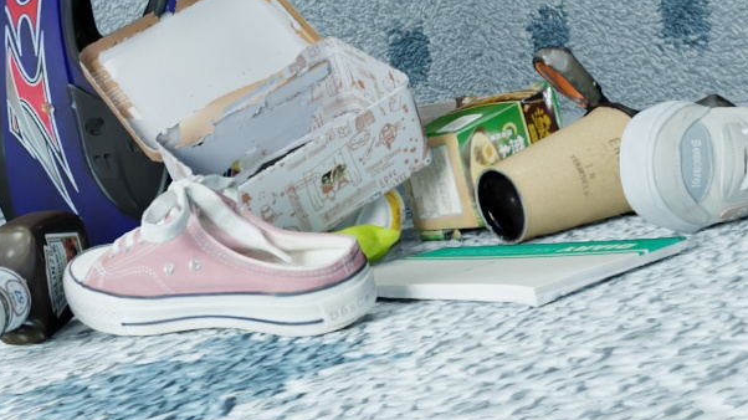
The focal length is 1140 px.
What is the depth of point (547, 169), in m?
0.832
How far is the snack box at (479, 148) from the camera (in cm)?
95.1
